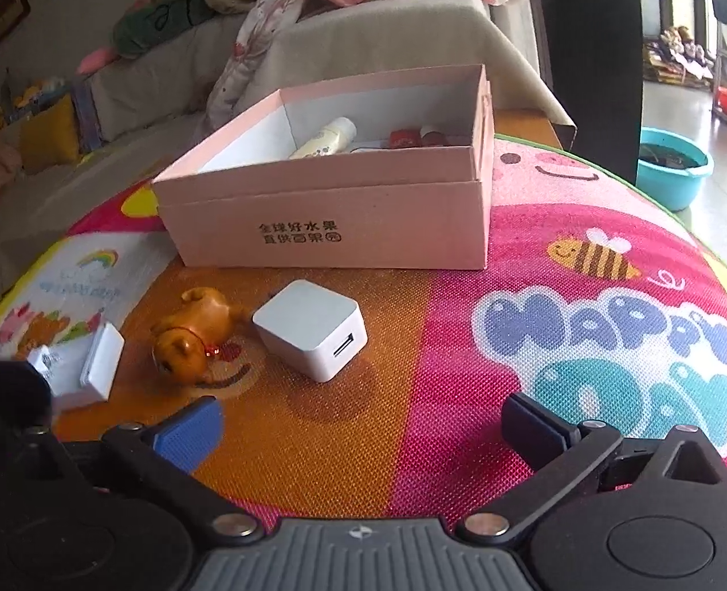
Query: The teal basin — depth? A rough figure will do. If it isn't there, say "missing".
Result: Approximately 978 millimeters.
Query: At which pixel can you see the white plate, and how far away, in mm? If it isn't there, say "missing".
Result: missing
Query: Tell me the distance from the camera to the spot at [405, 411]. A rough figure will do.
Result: Close to 163 millimeters.
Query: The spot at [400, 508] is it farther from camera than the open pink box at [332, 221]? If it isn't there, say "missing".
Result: Nope
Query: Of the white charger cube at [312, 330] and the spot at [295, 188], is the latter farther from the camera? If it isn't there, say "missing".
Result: Yep
